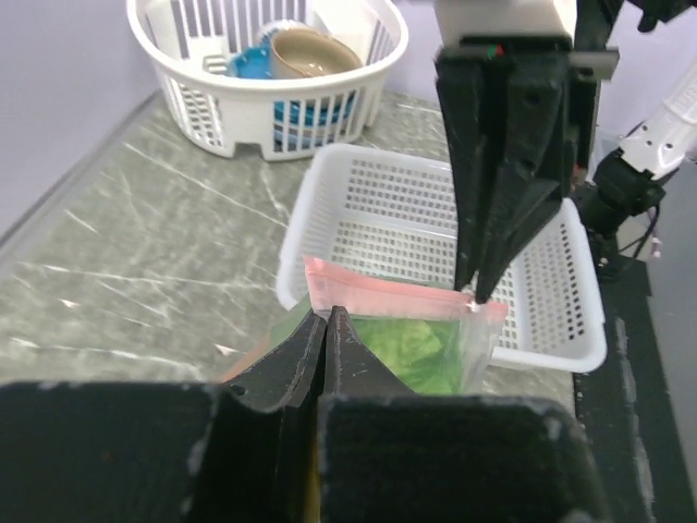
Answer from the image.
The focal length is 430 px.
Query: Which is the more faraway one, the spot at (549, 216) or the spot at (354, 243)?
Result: spot at (354, 243)
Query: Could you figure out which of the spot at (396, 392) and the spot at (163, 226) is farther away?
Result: spot at (163, 226)
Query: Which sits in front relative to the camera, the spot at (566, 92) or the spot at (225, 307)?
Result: spot at (566, 92)
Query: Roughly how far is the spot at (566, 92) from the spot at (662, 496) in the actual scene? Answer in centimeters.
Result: 48.7
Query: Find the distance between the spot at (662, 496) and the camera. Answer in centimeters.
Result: 45.3
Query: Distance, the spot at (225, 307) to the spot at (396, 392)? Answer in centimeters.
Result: 47.6
